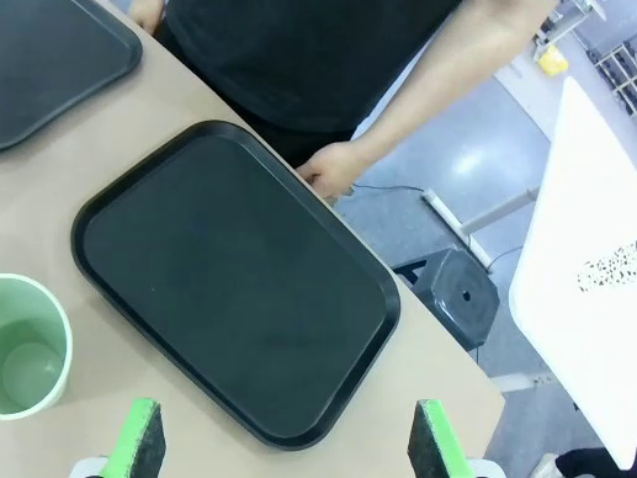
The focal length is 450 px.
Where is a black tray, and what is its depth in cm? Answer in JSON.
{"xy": [208, 244], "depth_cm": 47.0}
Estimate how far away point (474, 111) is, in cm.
240.3
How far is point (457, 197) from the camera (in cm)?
204.9
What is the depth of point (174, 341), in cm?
42.6
